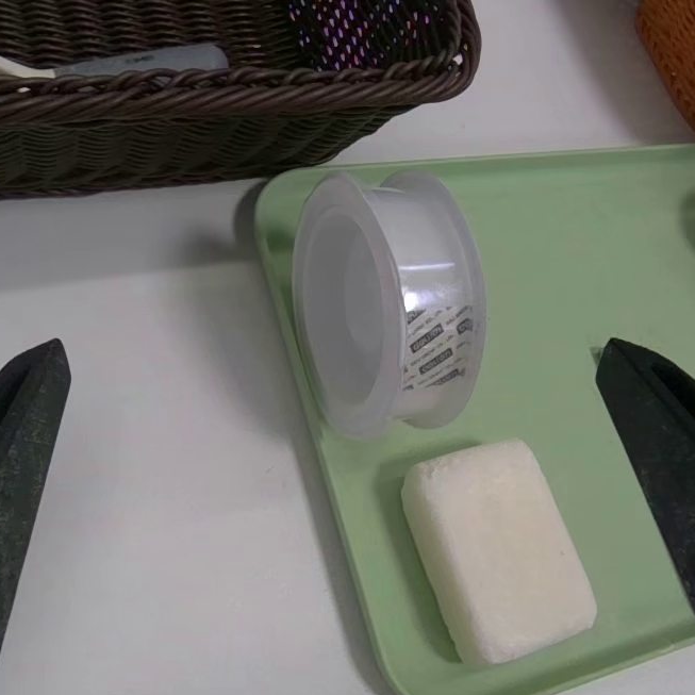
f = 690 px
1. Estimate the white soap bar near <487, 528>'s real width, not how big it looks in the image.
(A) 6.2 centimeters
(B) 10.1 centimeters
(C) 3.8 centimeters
A
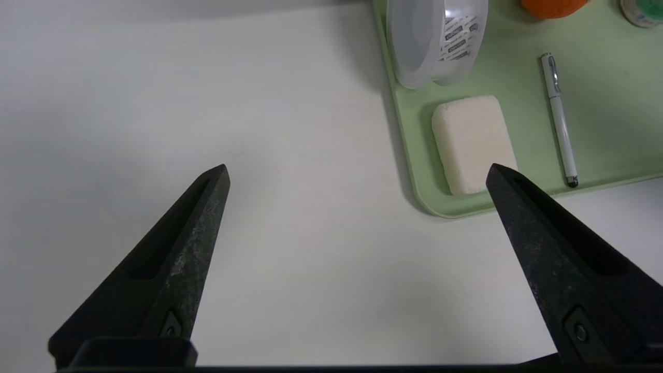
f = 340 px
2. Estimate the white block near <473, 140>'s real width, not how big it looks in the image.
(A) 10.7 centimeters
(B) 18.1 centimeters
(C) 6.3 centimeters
C
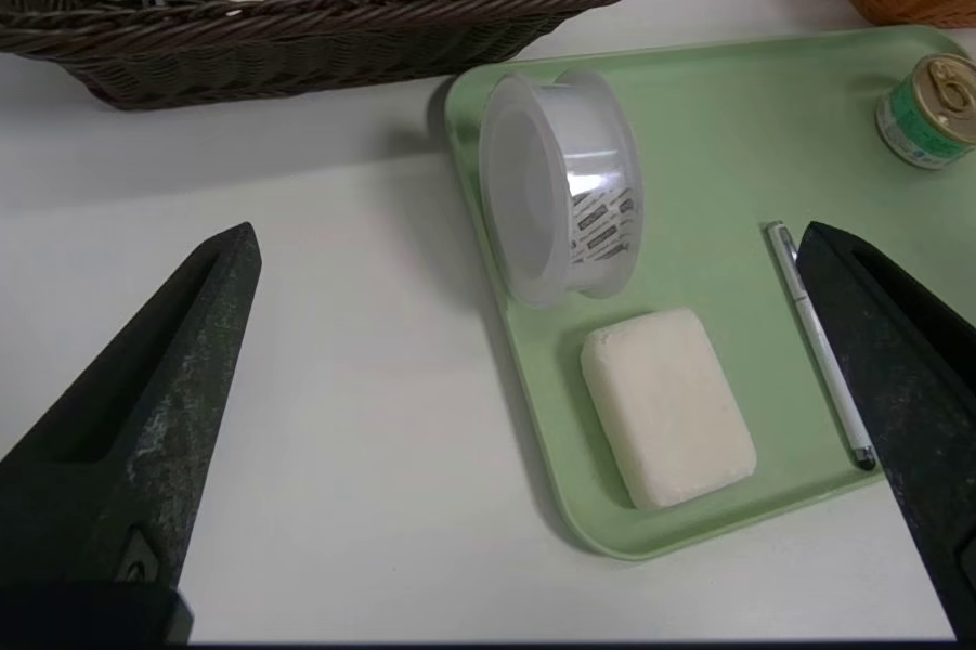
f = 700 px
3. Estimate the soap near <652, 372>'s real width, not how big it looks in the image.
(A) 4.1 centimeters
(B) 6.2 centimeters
B
